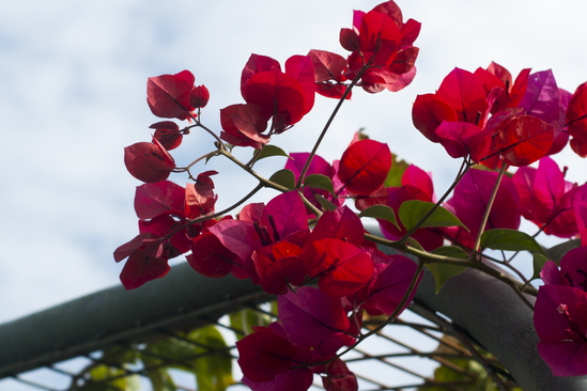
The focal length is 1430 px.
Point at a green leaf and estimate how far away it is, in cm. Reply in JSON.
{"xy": [212, 366], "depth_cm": 119.8}
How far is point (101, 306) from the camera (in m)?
1.064
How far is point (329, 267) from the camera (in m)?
0.733
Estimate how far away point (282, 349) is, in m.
0.761
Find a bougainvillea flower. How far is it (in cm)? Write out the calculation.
Pixel: (382, 47)
Edges: (379, 4), (384, 89)
Size in the image = √((384 − 379)² + (89 − 4)²) = 85 px
Real size ≈ 4.8 cm
Depth = focal length × real size / size in the image = 1430 × 4.8 / 85 = 80.8 cm
